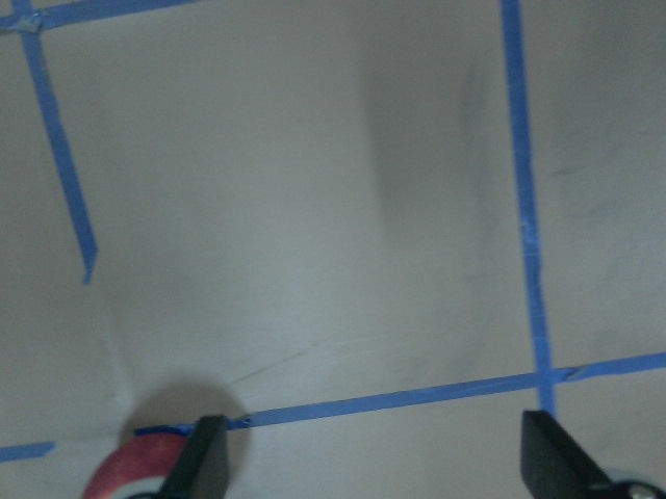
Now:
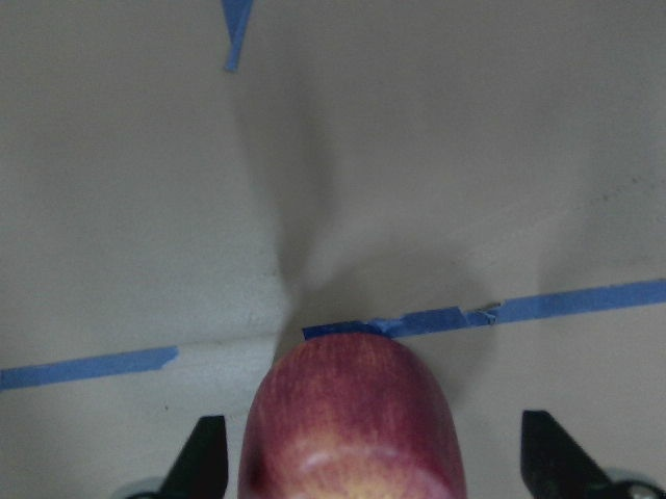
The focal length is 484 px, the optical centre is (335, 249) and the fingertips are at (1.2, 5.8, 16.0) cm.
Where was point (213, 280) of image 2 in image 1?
[78, 399]
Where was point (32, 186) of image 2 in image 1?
out of view
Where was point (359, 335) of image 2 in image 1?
[162, 435]
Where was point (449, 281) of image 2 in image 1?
[219, 401]
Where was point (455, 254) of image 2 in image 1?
[221, 384]
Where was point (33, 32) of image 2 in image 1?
out of view
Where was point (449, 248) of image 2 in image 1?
[216, 381]
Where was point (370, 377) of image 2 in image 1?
[153, 461]
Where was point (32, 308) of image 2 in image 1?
out of view
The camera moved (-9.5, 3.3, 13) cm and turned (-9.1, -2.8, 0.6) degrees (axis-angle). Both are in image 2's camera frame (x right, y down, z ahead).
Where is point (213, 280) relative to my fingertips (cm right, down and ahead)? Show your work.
Match in image 1: (78, 399)
Lens distortion: small
Without the rotation = (78, 399) rotated by (9.1, 2.8, -0.6) degrees = (117, 318)
Disparity in x = 117 − 213 = -96 px
Pixels from centre = 117 − 335 = -218 px
Depth = (focal length × move right − pixels from centre × move ahead) / disparity = (484 × (-9.5) − (-218) × 13) / (-96) = (-4598 − (-2834)) / (-96) = -1764 / (-96) = 18.4 cm
Right of the camera = (x − centre x) × depth / focal length = (213 − 335) × 18.4 / 484 = -4.6 cm
Down from the camera = (y − centre y) × depth / focal length = (280 − 249) × 18.4 / 484 = 1.2 cm
Offset = (right, down, depth) − fingertips = (-4.6, 1.2, 18.4) − (1.2, 5.8, 16.0) = (-5.8, -4.6, 2.4) cm
Between the fingers? no
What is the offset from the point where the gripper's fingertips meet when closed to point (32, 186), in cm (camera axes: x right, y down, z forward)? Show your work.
Match in image 1: out of view, so can't triangulate
Depth by eye ≈ 16.9 cm
Right of the camera = (x − centre x) × depth / focal length = (32 − 335) × 16.9 / 484 = -10.6 cm
Down from the camera = (y − centre y) × depth / focal length = (186 − 249) × 16.9 / 484 = -2.2 cm
Offset = (right, down, depth) − fingertips = (-10.6, -2.2, 16.9) − (1.2, 5.8, 16.0) = (-11.8, -8.0, 0.9) cm
Between the fingers? no
